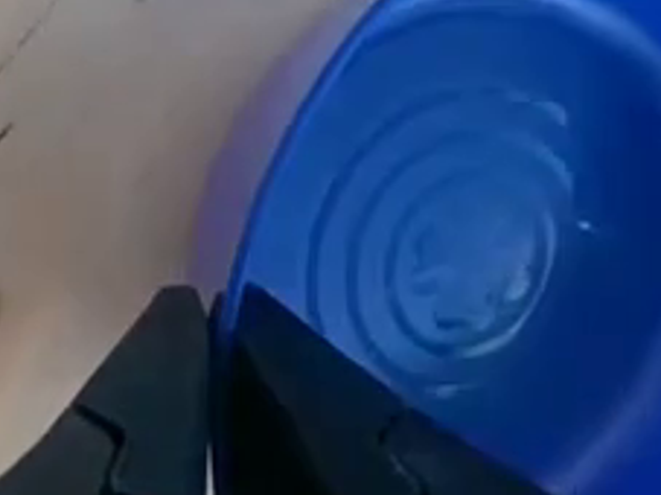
[INFO] the point at column 359, row 187 to the point at column 240, row 278 dist (cm): 5.1
[INFO] the point at column 359, row 187 distance from viewpoint (cm): 14.5
[INFO] the point at column 53, row 476 observed depth (cm): 6.2
[INFO] farther from lens, the point at column 257, row 342 or the point at column 505, row 339: point at column 505, row 339
[INFO] the point at column 412, row 345 compared to the point at column 240, row 278, nearer: point at column 240, row 278
[INFO] the point at column 551, row 359 observed depth (cm): 16.5
[INFO] the point at column 551, row 359 distance from the point at column 505, row 339 (cm): 0.9
[INFO] direct distance the point at column 53, row 476–the point at column 257, row 342 (cm): 2.9
